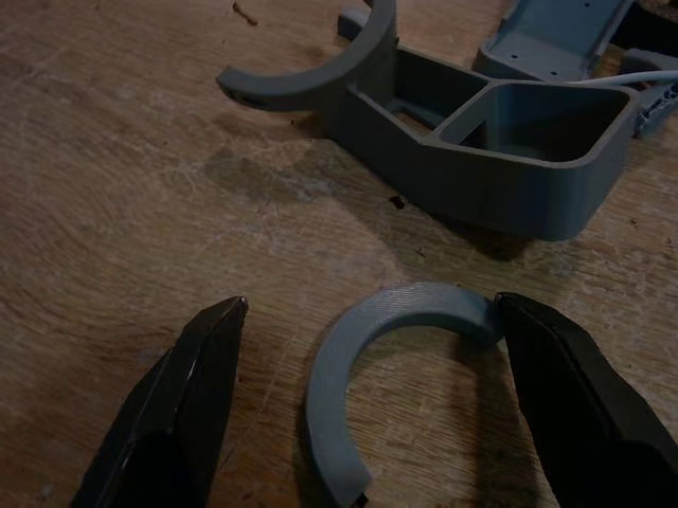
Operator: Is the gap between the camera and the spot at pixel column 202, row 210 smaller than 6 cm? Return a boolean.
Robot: false
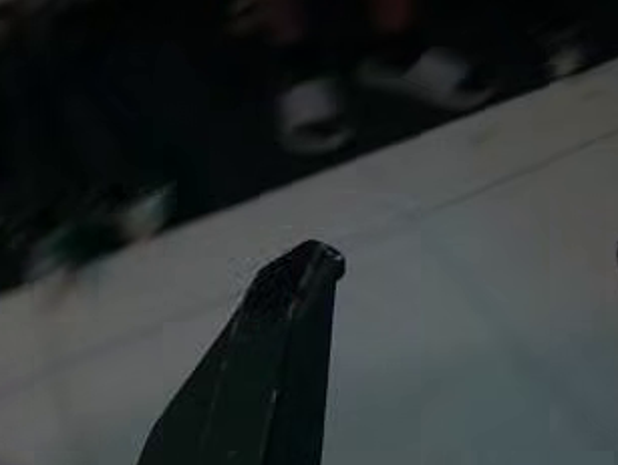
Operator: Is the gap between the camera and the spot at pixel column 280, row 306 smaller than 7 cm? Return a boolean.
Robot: false
